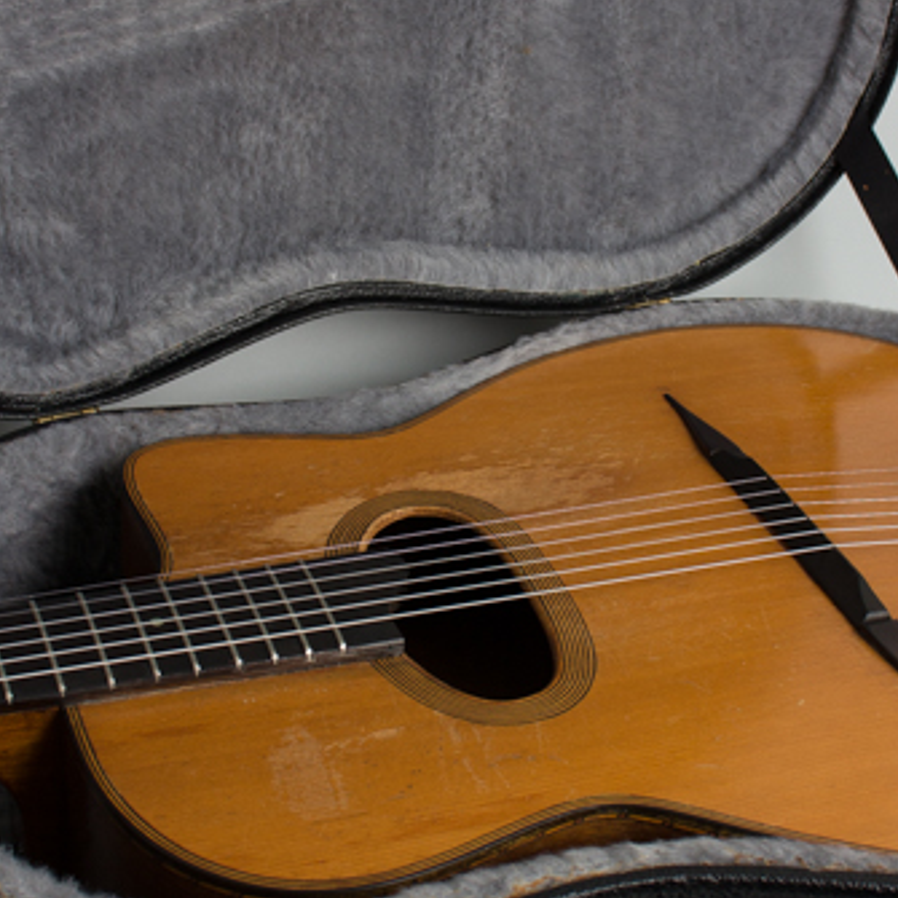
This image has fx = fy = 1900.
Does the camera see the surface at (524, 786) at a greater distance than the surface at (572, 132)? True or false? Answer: False.
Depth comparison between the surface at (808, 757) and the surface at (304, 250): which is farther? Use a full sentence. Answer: In this photo, of the surface at (808, 757) and the surface at (304, 250), the more distant one is the surface at (304, 250).
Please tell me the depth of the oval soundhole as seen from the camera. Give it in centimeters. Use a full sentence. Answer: The z-distance from the camera to the oval soundhole is 70.4 cm.
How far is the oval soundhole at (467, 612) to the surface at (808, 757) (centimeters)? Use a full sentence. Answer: In the real scene, the oval soundhole at (467, 612) and the surface at (808, 757) are separated by 14.2 cm, point to point.
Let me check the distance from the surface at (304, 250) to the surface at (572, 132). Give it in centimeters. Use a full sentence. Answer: Going straight from the surface at (304, 250) to the surface at (572, 132) covers 12.9 cm.
